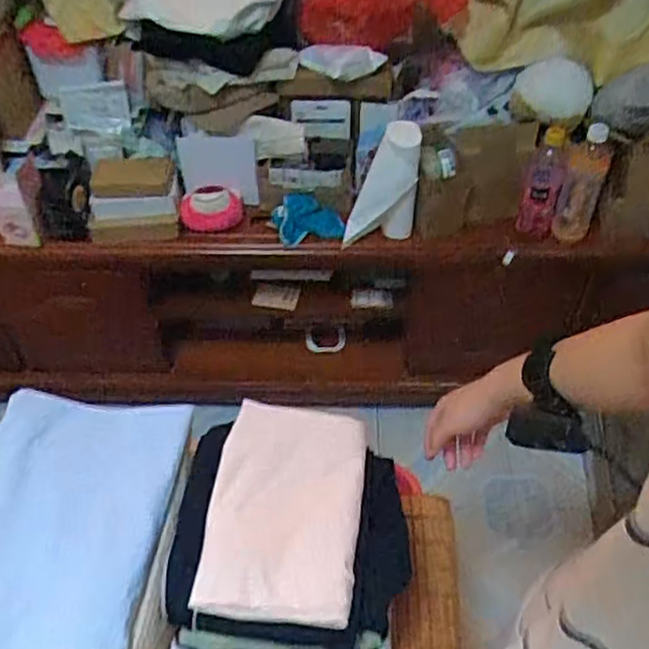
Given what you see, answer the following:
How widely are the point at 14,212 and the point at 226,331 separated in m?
0.54

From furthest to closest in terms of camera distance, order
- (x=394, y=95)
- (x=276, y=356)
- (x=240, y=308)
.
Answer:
(x=276, y=356) > (x=240, y=308) > (x=394, y=95)

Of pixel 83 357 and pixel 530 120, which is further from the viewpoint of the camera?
pixel 83 357

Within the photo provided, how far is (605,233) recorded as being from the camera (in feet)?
4.08

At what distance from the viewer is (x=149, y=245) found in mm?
1277

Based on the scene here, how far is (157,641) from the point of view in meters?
0.74

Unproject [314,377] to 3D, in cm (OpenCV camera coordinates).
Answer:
(-2.4, 13.0, 167.7)

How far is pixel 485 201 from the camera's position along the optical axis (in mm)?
1255

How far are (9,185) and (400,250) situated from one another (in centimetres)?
72.7

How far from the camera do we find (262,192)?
126.0 cm

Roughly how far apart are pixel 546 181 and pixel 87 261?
856mm

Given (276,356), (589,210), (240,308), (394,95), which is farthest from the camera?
(276,356)

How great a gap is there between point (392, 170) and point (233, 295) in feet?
1.64

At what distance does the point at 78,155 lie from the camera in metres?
1.32

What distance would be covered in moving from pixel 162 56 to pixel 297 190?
352 mm

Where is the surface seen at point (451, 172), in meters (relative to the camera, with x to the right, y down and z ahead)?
(0.222, -0.267, 1.195)

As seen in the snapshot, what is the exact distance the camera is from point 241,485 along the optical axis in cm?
73.4

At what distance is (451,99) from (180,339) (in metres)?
0.81

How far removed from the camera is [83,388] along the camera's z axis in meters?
1.73

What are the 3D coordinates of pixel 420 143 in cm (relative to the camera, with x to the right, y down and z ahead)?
(16.1, -30.4, 114.4)

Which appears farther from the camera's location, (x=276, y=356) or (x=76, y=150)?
(x=276, y=356)

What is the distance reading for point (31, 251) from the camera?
4.276 ft

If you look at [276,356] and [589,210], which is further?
[276,356]
